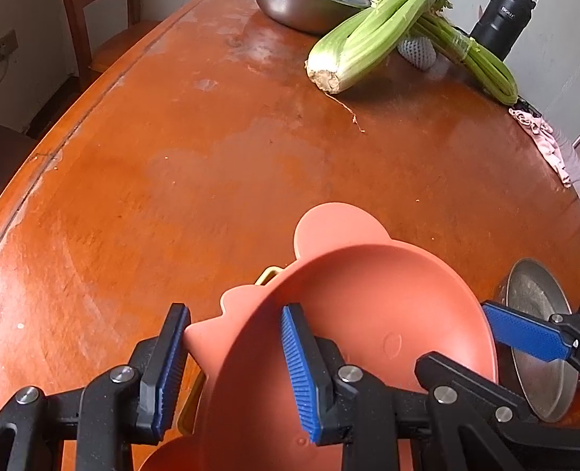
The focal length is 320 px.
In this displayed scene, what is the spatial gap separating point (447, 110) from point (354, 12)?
175 mm

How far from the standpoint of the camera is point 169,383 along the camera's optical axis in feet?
0.253

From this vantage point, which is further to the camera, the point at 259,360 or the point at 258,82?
the point at 258,82

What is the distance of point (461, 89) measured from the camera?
1.541 ft

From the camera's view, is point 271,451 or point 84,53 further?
point 84,53

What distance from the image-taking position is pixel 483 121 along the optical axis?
0.422m

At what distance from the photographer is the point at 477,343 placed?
14.3 cm

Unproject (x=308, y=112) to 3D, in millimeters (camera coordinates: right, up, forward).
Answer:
(18, 101, 253)

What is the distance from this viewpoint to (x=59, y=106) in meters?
0.989

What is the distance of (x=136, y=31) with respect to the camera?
83.4cm

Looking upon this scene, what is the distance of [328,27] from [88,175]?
333 millimetres

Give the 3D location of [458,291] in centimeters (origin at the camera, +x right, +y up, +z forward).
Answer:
(8.7, -2.8, 14.8)

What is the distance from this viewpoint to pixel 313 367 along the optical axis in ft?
0.281

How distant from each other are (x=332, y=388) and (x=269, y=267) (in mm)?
93

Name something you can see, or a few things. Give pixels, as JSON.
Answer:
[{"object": "black flask", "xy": [505, 19]}]

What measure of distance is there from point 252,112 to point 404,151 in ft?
0.457

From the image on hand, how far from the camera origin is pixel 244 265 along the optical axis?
0.161 m

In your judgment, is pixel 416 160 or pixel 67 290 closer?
pixel 67 290
